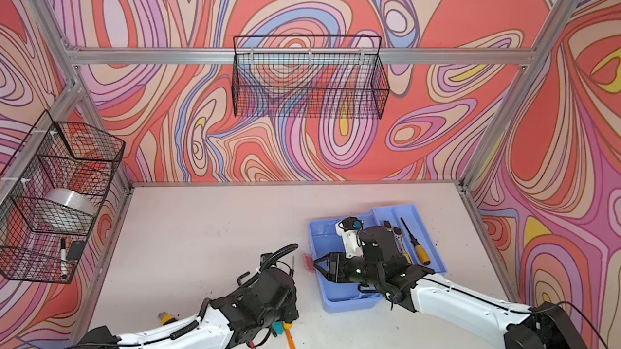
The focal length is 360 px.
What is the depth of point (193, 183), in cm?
126.3
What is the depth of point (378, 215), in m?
0.997
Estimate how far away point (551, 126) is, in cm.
87.8
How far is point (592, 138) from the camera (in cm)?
77.2
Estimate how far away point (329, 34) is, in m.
0.913
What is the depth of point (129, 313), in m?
0.924
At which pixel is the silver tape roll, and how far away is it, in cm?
(69, 197), 75.5 cm
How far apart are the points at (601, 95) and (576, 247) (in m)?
0.330
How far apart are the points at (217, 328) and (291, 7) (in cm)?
76.0
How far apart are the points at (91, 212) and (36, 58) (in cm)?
40.8
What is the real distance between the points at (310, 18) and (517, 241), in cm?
83.8
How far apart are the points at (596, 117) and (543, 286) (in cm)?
41.8
